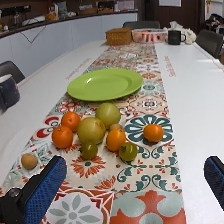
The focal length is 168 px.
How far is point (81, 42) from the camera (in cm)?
207.6
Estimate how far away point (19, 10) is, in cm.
131.2
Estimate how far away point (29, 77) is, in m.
0.630
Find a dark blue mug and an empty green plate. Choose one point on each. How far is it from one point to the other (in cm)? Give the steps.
Dark blue mug: pixel (5, 91), depth ≈ 38.8 cm
Empty green plate: pixel (105, 84), depth ≈ 48.9 cm
Offset in the image plane ≈ 29.9 cm
Depth offset = 48.9 - 38.8 = 10.1 cm
Distance = sqrt(offset in the image plane^2 + depth offset^2) = sqrt(29.9^2 + 10.1^2) = 31.6 cm
